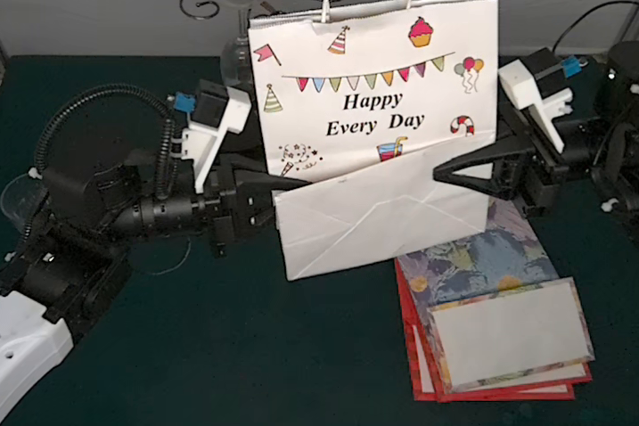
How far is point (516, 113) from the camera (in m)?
0.611
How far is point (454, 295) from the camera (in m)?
0.899
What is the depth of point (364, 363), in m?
0.875
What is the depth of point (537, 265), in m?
0.928
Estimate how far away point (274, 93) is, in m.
0.567
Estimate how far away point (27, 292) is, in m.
0.515
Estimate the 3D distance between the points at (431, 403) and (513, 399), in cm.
10.6
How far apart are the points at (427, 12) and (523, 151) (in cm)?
16.2
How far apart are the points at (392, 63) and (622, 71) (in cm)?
19.6
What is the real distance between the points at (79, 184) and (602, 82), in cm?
45.6
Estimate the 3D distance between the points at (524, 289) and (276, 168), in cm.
46.4
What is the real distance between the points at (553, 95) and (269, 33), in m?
0.244
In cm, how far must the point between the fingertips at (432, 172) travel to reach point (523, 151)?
8.3
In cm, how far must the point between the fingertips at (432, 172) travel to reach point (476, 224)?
10.0
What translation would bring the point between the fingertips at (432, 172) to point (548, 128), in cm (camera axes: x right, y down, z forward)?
9.2, -4.1, -3.8
